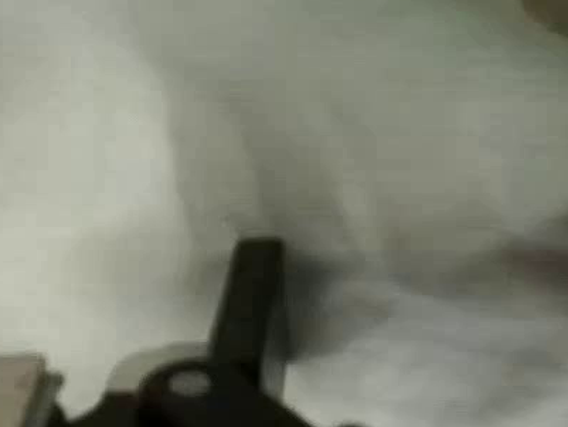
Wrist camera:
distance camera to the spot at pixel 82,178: 0.168 m
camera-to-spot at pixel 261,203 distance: 0.159 m
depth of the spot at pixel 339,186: 0.155 m
